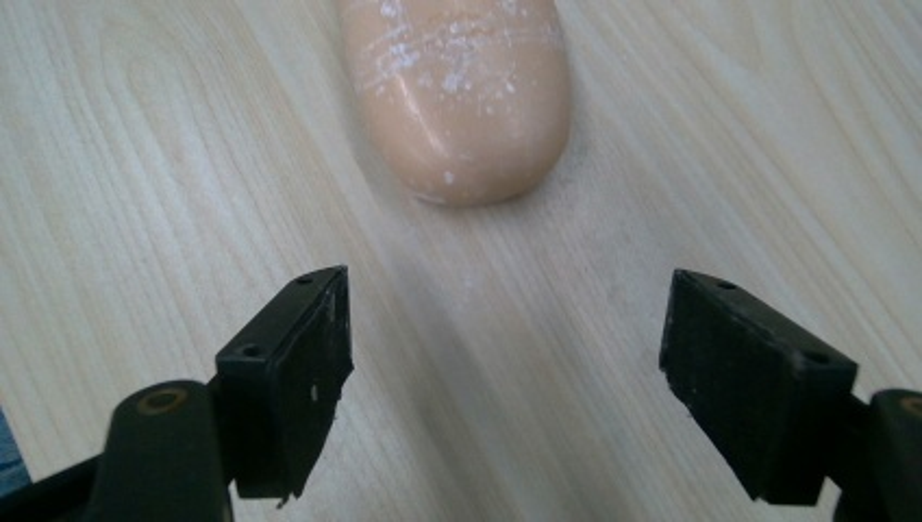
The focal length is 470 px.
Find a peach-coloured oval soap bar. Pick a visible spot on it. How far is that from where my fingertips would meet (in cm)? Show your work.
Where the fingertips would meet: at (497, 288), depth ≈ 11.2 cm
Peach-coloured oval soap bar: at (459, 70), depth ≈ 11.4 cm
Ahead = object depth − fingertip depth = 11.4 − 11.2 = 0.2 cm
Right of the fingertips ≈ -0.9 cm
Down from the fingertips ≈ -5.2 cm
Straight-line distance = √(ahead² + right² + down²) = √(0.2² + (-0.9)² + (-5.2)²) = 5.3 cm
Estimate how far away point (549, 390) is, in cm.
13.1
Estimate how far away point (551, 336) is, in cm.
13.3
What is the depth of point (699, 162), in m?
0.140
